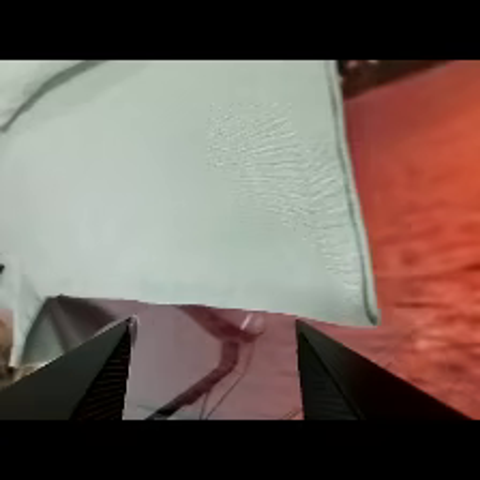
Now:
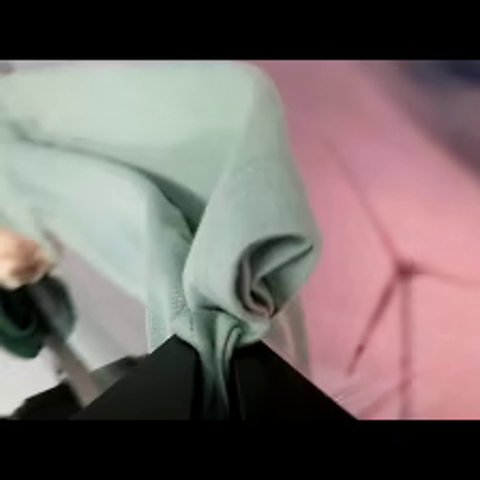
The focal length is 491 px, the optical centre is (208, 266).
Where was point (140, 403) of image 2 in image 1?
on the gripper
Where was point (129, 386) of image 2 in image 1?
on the gripper
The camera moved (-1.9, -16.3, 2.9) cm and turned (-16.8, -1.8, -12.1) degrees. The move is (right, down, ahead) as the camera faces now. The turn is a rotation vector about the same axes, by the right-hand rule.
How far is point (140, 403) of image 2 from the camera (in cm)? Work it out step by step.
Match in image 1: it moves with the camera, so can't triangulate
Estimated depth ≈ 12.9 cm
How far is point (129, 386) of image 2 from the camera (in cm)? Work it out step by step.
Match in image 1: it moves with the camera, so can't triangulate
Estimated depth ≈ 13.5 cm
